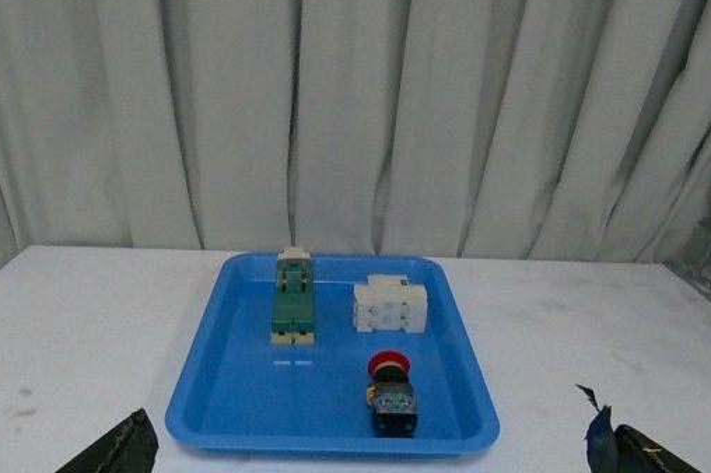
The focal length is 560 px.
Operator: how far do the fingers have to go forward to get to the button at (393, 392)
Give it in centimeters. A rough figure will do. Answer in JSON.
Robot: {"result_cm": 28}
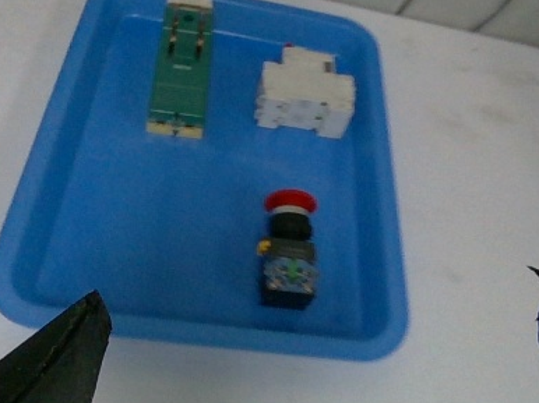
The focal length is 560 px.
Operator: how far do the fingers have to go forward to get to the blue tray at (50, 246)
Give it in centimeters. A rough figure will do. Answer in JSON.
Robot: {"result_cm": 22}
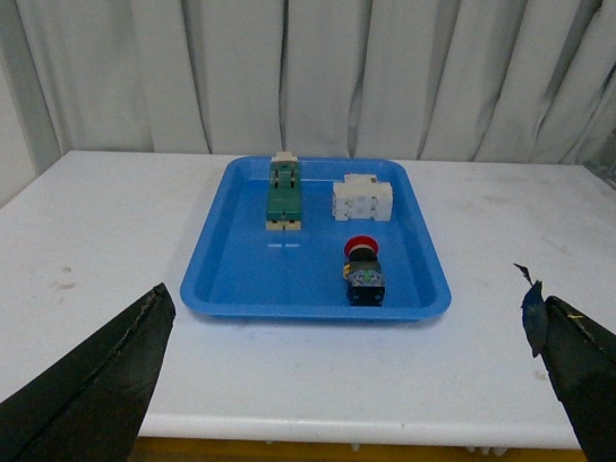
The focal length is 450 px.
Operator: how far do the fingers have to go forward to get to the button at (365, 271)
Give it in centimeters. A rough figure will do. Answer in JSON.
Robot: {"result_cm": 28}
